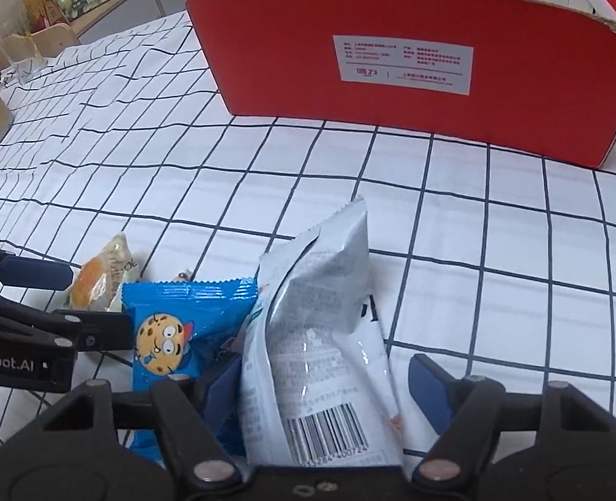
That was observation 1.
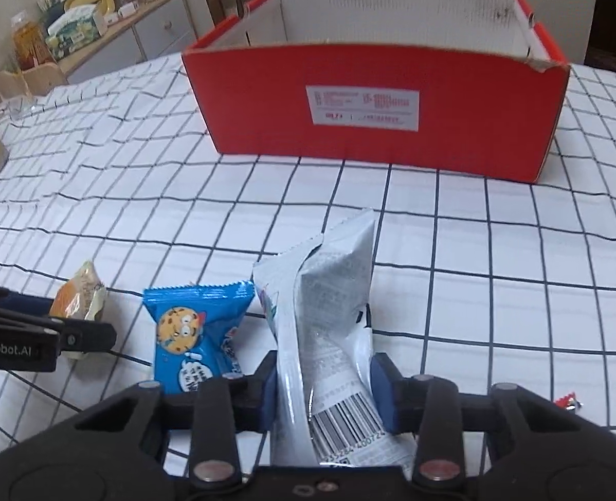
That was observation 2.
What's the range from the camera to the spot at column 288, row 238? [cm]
26.7 cm
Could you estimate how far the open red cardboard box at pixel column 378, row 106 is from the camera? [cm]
25.4 cm
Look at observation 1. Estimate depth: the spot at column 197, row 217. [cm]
23.7 cm
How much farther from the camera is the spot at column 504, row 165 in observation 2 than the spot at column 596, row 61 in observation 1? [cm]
12.0 cm
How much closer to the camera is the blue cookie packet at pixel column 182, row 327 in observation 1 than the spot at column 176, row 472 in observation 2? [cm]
2.7 cm
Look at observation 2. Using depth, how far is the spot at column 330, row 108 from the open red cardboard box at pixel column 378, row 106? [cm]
3.6 cm
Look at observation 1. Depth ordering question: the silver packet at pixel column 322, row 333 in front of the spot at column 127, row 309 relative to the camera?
Yes
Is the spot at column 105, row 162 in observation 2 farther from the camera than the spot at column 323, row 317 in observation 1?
Yes
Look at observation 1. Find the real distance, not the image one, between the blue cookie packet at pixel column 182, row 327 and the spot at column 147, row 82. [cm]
34.4 cm
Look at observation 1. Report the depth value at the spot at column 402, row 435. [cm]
14.0 cm
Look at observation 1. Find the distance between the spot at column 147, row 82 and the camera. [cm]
37.5 cm
